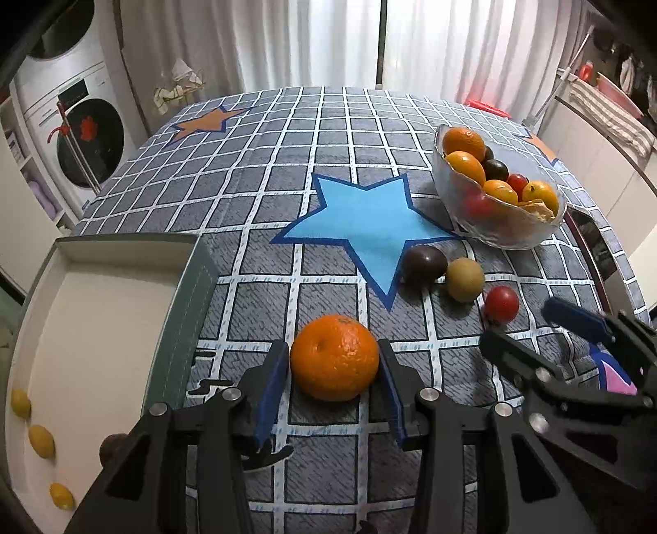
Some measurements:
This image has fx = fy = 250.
the point at [543, 294] depth estimate (millimeters) ... 142
deeper object, the point at [354, 163] vs the point at [292, 74] ... point at [292, 74]
lens-to-point at [426, 307] distance (millimeters) ... 140
the point at [179, 214] range from camera (millimeters) ... 188
the point at [292, 74] to the point at [426, 307] straight line (millimeters) ... 1475
the point at [142, 239] depth estimate (millimeters) ... 133
